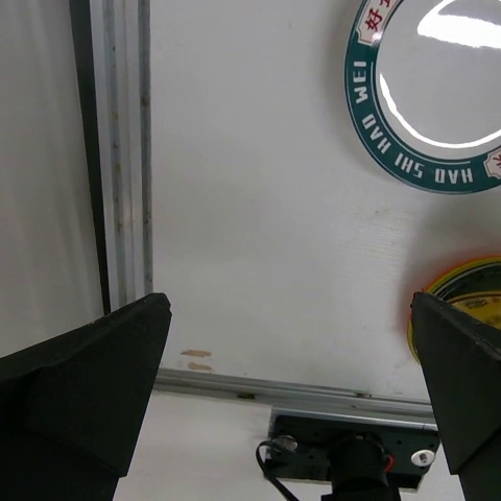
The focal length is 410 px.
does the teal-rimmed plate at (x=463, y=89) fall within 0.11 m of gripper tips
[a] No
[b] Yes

[a] No

